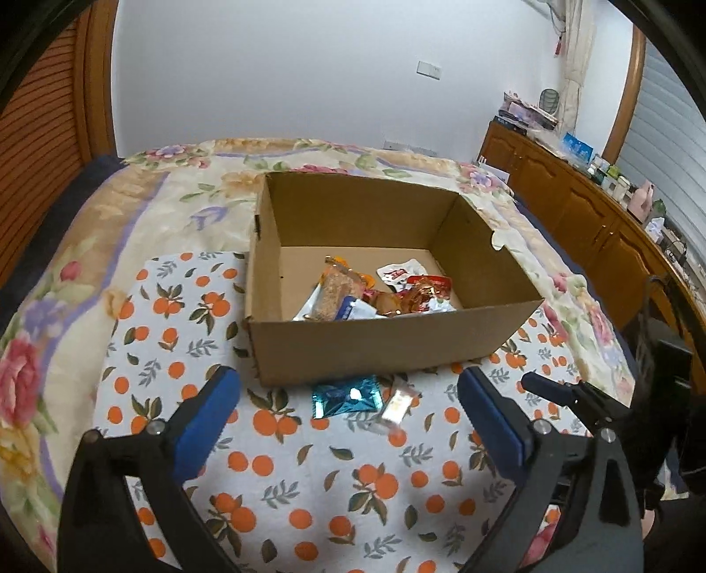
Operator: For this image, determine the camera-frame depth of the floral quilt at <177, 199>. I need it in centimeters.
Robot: ~49.1 cm
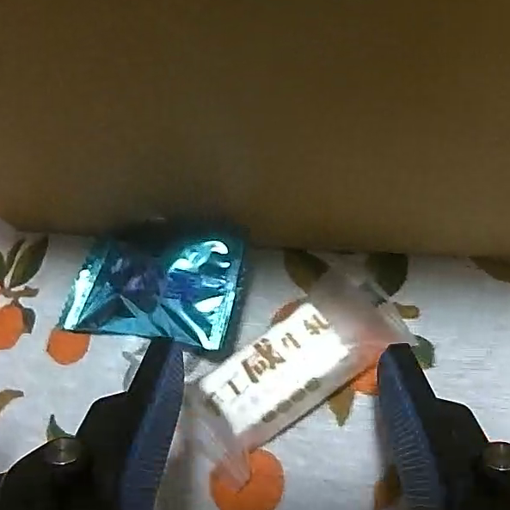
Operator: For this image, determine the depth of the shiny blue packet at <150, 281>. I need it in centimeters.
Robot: ~16.1 cm
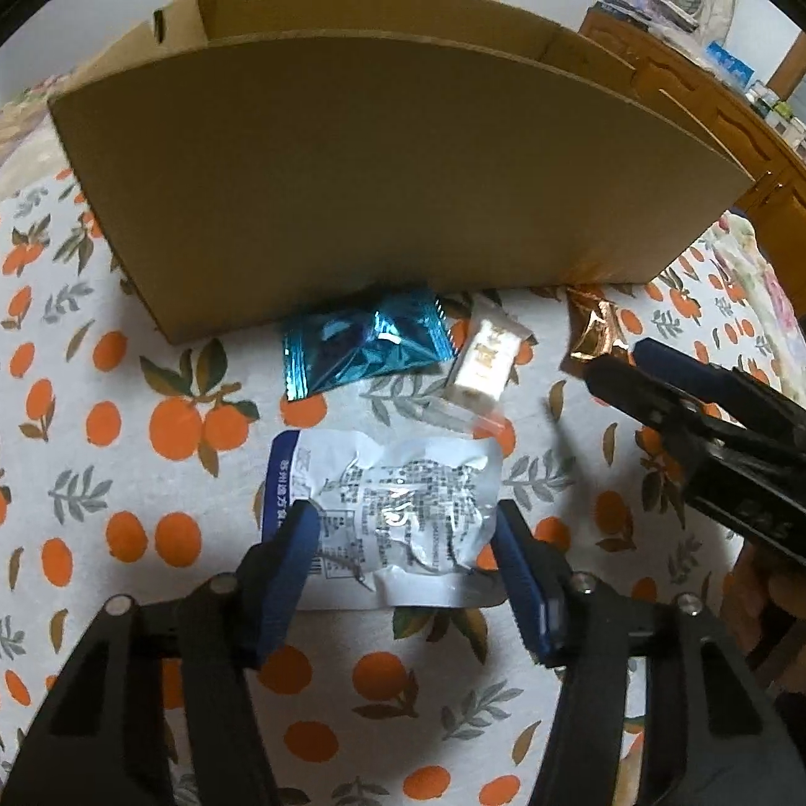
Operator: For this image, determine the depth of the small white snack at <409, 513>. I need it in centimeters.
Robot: ~11.4 cm
